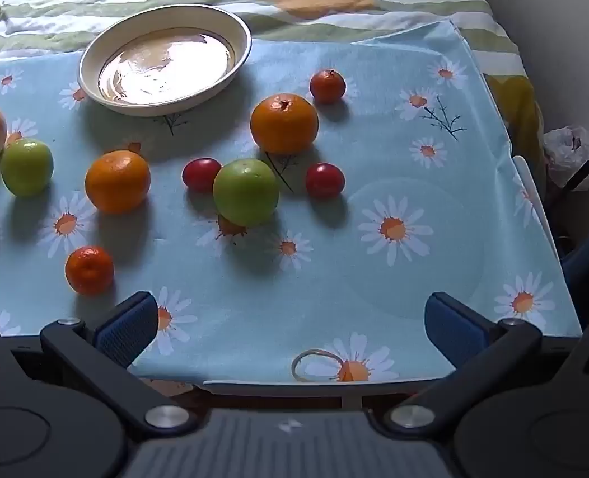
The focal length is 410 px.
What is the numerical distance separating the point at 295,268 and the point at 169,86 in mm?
249

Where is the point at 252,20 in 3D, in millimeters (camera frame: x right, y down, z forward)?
(-86, -446, 768)

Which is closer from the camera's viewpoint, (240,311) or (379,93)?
(240,311)

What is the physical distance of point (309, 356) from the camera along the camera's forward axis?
0.292 meters

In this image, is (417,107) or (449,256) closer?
(449,256)

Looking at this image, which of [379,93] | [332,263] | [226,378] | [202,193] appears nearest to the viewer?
[226,378]

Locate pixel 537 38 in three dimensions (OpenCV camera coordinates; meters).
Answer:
(0.663, -0.520, 0.888)

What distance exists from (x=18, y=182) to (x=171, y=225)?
157 millimetres

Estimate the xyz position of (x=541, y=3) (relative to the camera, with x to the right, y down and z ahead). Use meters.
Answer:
(0.662, -0.604, 0.828)

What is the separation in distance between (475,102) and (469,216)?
157 mm

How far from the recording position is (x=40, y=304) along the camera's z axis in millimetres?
299

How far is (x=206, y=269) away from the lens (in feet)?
1.067

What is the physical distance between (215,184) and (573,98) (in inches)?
36.34

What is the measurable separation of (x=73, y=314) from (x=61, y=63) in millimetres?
352

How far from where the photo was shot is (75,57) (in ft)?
1.497

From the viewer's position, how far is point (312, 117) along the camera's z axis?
35.7 centimetres

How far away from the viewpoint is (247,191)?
316 mm

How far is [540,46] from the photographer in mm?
887

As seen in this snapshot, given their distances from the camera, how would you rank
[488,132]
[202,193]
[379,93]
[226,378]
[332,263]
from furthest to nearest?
[379,93] → [488,132] → [202,193] → [332,263] → [226,378]

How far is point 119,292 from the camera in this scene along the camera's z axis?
311 mm

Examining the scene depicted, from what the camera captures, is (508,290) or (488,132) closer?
(508,290)

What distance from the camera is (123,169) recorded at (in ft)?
1.041

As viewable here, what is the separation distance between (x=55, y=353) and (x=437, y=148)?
392 mm
